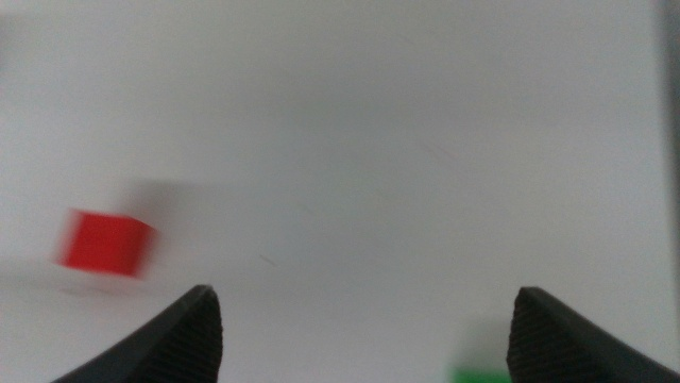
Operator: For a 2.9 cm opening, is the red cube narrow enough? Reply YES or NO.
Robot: NO
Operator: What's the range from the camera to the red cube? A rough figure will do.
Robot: Approximately 41 cm
